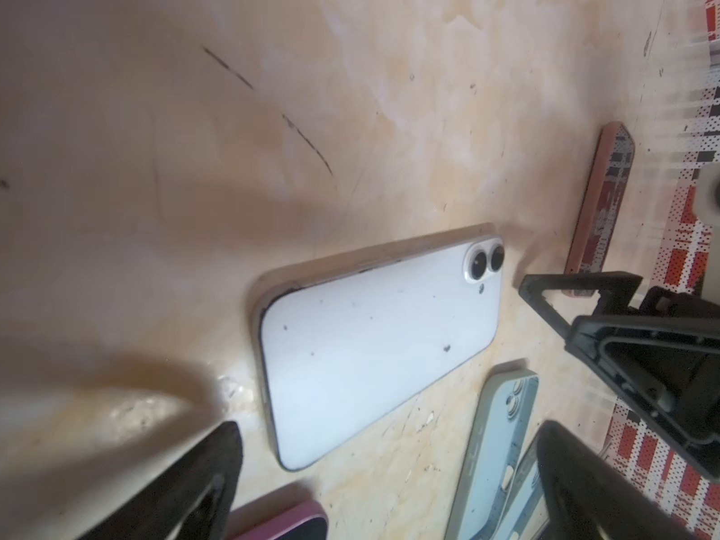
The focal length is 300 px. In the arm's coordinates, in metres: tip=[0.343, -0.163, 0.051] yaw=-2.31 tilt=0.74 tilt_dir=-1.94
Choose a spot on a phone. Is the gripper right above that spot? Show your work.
Phone: at (363, 334)
Where the gripper would land: (327, 387)
Gap right in the picture ~ 0.018 m
Gap up in the picture ~ 0.016 m
Picture right, in the arm's axes = (cos(yaw), sin(yaw)) = (cos(-2.31), sin(-2.31)) = (-0.674, -0.739)
Picture up, in the arm's axes = (-sin(yaw), cos(yaw)) = (0.739, -0.674)
Move = gap right * picture right + gap up * picture up = 0.018 * (-0.674, -0.739) + 0.016 * (0.739, -0.674) = (0.000, -0.024) m
Goal = tip + move = (0.343, -0.163) + (0.000, -0.024) = (0.343, -0.187) m
Distance to move = sqrt(0.000**2 + (-0.024)**2) = 0.024 m
Lined up (within 0.02 m)? 0.024 >= 0.02, so no
